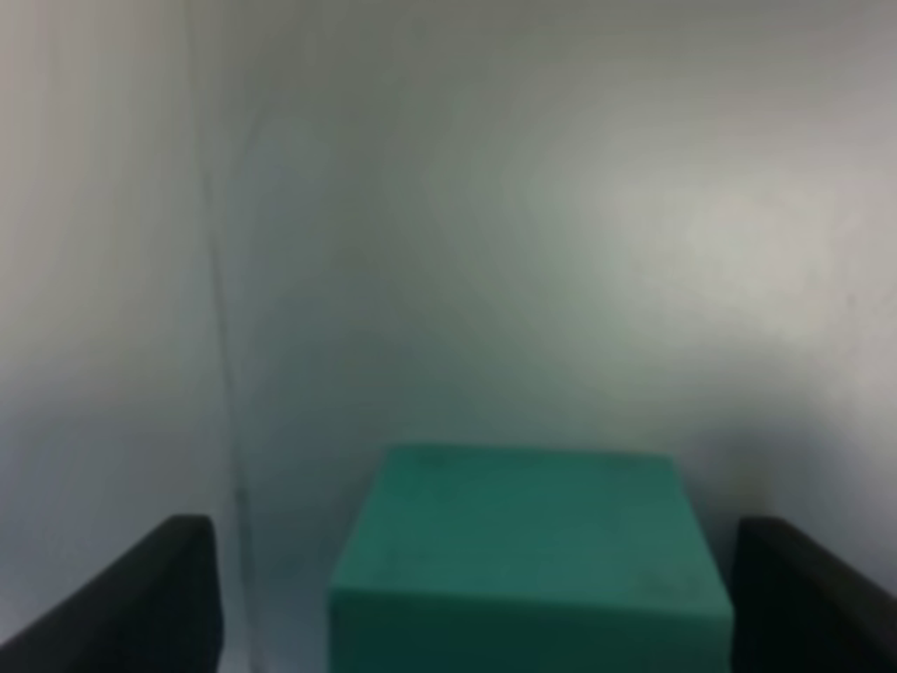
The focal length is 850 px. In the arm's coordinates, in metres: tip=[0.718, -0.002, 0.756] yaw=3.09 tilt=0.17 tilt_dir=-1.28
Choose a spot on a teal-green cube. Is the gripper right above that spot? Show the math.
Teal-green cube: at (494, 560)
Going straight down, the gripper lands at: (479, 549)
Offset right in the image ≈ 0.002 m
Offset up in the image ≈ 0.012 m
Image right, in the arm's axes = (cos(yaw), sin(yaw)) = (cos(3.09), sin(3.09)) = (-0.999, 0.052)
Image up, in the arm's axes = (-sin(yaw), cos(yaw)) = (-0.052, -0.999)
Move = offset right × image right + offset up × image up = 0.002 × (-0.999, 0.052) + 0.012 × (-0.052, -0.999) = (-0.003, -0.012) m
Target = tip + move = (0.718, -0.002) + (-0.003, -0.012) = (0.715, -0.014) m
Length of the move = √((-0.003)² + (-0.012)²) = 0.012 m
Lined up (within 0.02 m)? 0.012 < 0.02, so yes
